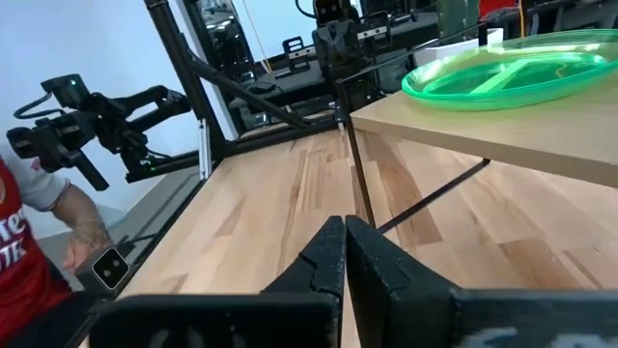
Of point (x=522, y=332) and point (x=5, y=96), the one in front from the camera's view is point (x=522, y=332).
From the lens, point (x=158, y=262) is about 43.6 centimeters away.
The camera is separated from point (x=497, y=120) by 19.4 centimeters.
Of point (x=496, y=142) and point (x=116, y=292), the camera is farther from point (x=116, y=292).
The picture puts point (x=111, y=283) at a depth of 40.7 centimeters.
